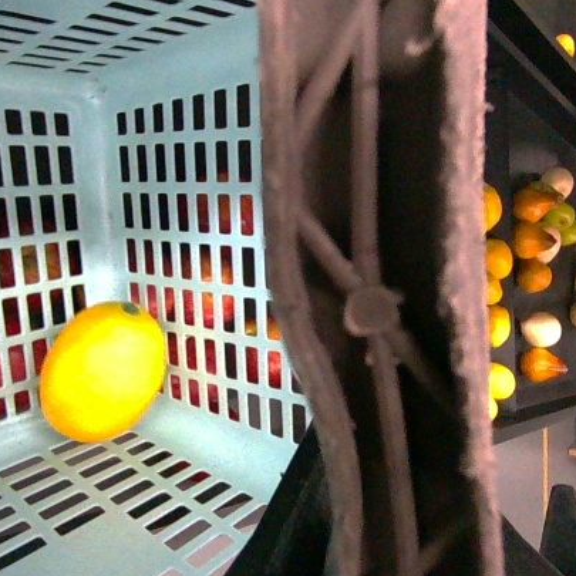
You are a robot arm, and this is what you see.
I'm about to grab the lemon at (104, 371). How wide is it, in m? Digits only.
0.064
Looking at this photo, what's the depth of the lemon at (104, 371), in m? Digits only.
0.304
